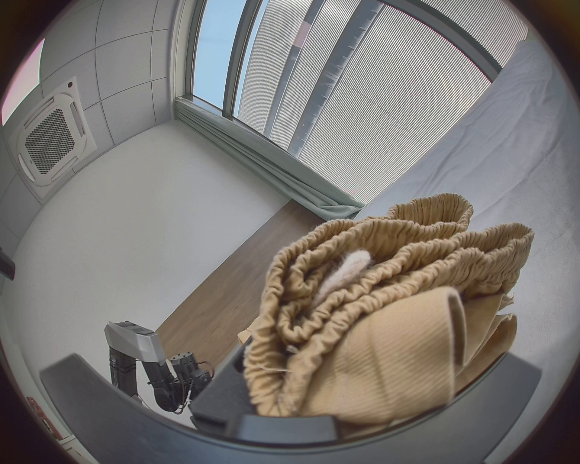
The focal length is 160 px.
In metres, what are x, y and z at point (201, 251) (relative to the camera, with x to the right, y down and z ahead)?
(-0.591, 0.124, 0.967)

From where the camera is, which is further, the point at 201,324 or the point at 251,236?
the point at 251,236

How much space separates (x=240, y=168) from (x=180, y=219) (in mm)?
735

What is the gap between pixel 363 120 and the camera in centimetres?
78.2

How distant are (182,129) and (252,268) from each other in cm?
192.0

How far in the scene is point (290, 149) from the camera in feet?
3.92

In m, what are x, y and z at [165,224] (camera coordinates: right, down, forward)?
(-0.904, -0.057, 0.962)

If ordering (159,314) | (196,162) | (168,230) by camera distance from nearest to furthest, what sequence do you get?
1. (159,314)
2. (168,230)
3. (196,162)

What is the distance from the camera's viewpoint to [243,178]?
4.512ft

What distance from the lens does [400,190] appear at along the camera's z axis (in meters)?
0.65

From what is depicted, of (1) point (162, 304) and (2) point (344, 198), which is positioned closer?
(1) point (162, 304)

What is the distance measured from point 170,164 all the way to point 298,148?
3.982 ft

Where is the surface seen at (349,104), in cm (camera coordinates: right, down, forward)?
(37.8, -79.1, 76.6)

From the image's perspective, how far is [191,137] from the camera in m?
1.46

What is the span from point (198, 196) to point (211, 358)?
114.3cm

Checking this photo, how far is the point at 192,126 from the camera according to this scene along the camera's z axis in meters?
1.43

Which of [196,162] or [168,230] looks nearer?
[168,230]

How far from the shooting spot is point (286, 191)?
1.27 meters

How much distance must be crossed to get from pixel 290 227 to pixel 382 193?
706 millimetres

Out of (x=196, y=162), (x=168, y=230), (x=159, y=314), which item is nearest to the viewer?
(x=159, y=314)

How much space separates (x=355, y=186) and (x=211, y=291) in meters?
1.21

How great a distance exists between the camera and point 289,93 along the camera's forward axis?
0.91m

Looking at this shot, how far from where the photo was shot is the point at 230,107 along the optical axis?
1296 millimetres
